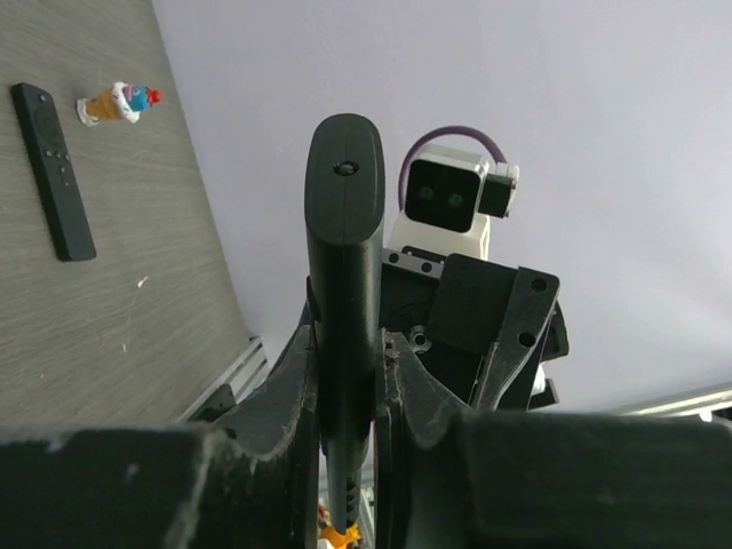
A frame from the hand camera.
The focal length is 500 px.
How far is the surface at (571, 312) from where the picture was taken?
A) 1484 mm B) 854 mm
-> B) 854 mm
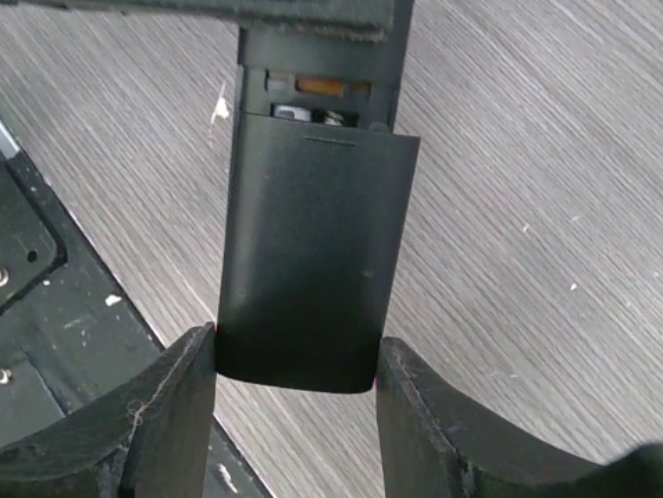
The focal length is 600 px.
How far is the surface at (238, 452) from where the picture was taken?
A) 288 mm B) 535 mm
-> A) 288 mm
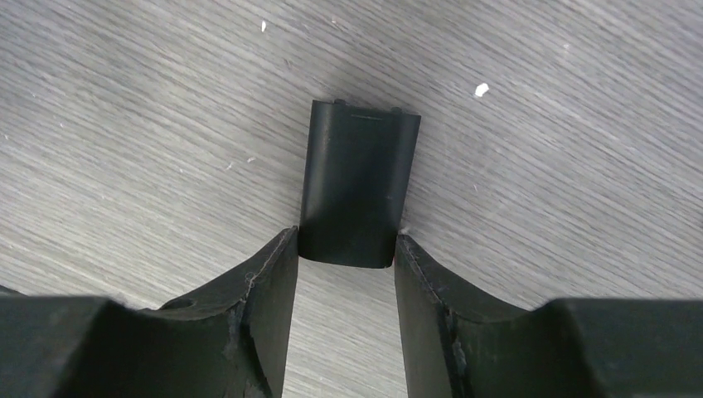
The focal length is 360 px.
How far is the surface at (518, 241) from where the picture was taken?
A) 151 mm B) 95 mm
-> A) 151 mm
